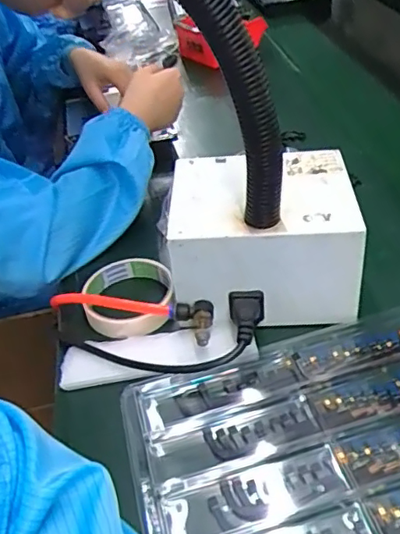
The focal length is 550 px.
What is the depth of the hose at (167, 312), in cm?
49.0
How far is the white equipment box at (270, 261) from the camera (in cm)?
49.9
